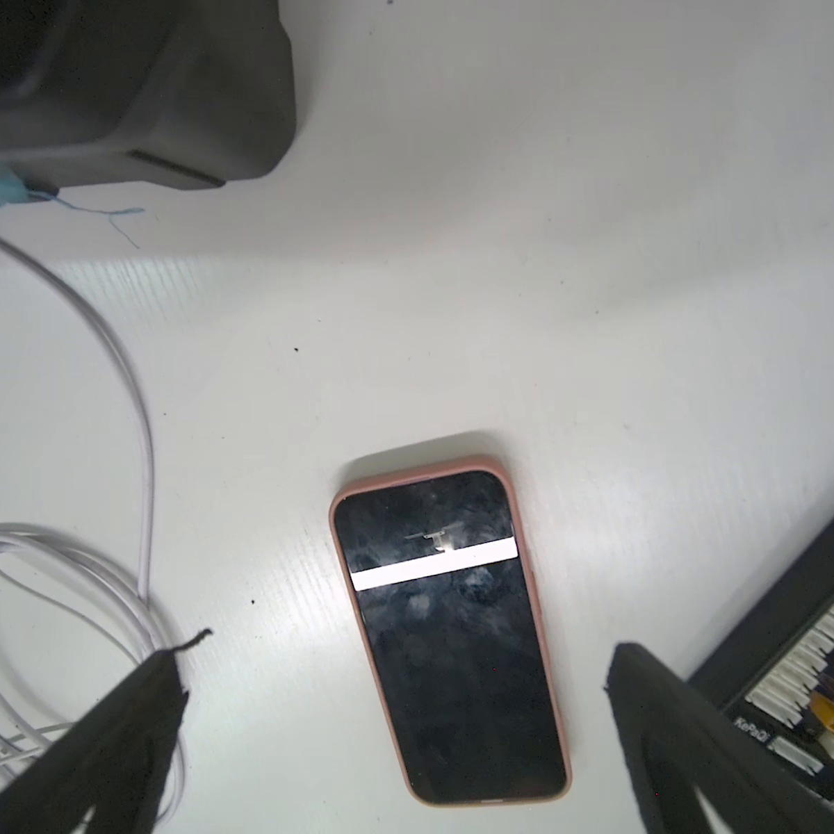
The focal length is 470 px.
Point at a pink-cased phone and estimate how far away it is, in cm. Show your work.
Pixel: (454, 650)
Opposite edges: (368, 658), (542, 621)
Size in the image = sqrt((542 - 368)^2 + (658 - 621)^2) = 178 px
Physical size: about 7.5 cm
Distance = focal length * physical size / size in the image = 470 * 7.5 / 178 = 19.8 cm
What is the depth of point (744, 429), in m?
0.170
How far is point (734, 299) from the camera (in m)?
0.162
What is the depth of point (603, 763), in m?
0.208
